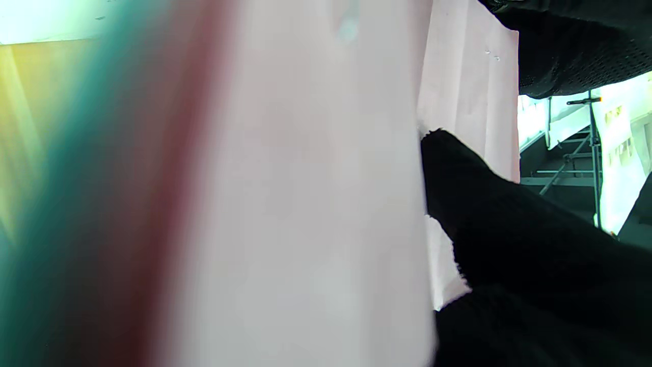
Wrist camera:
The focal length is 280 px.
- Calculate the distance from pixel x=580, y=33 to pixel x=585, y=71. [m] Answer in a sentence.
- The real-world distance between pixel x=580, y=33 and pixel x=585, y=71 is approximately 0.02 m.
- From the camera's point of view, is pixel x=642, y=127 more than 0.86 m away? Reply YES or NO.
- YES
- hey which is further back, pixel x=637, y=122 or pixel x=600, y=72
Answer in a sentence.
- Seen from the camera, of pixel x=637, y=122 and pixel x=600, y=72 the further one is pixel x=637, y=122.
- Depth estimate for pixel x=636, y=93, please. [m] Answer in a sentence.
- In camera coordinates, pixel x=636, y=93 has a depth of 1.46 m.
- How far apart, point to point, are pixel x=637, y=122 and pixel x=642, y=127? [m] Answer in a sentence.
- The direct distance between pixel x=637, y=122 and pixel x=642, y=127 works out to 0.09 m.
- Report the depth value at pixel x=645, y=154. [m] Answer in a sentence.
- From the viewpoint of this photo, pixel x=645, y=154 is 1.47 m away.
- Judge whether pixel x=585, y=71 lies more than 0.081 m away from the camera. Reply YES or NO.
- YES
